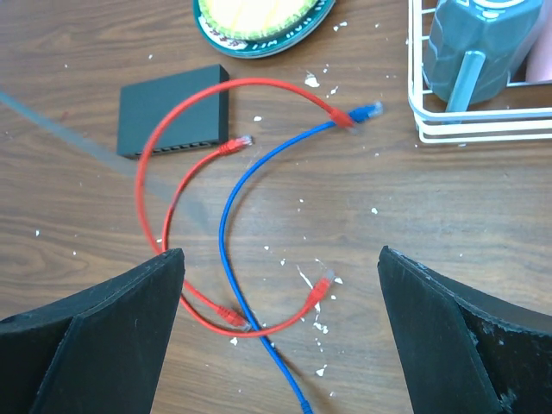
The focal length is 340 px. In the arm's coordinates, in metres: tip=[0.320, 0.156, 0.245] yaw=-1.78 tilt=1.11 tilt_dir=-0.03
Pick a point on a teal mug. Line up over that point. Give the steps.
Teal mug: at (470, 52)
Spot straight below the gripper: (354, 269)
Error right in the picture ≈ 0.110 m
Error up in the picture ≈ 0.157 m
Picture right, in the arm's axes = (cos(yaw), sin(yaw)) = (cos(-1.78), sin(-1.78)) = (-0.208, -0.978)
Picture up, in the arm's axes = (-sin(yaw), cos(yaw)) = (0.978, -0.208)
Move = error right · picture right + error up · picture up = 0.110 · (-0.208, -0.978) + 0.157 · (0.978, -0.208) = (0.131, -0.140) m
New position = tip + move = (0.320, 0.156) + (0.131, -0.140) = (0.451, 0.016) m
Length of the move = √(0.131² + (-0.140)²) = 0.192 m
Lined up before the move (within 0.02 m)? 0.192 ≥ 0.02, so no
